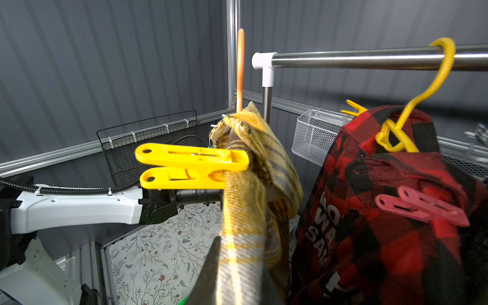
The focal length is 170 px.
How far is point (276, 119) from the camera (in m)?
0.736
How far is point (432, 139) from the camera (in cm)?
23.3
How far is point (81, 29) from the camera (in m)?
0.492
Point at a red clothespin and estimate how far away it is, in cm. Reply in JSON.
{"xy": [415, 206], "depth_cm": 15.5}
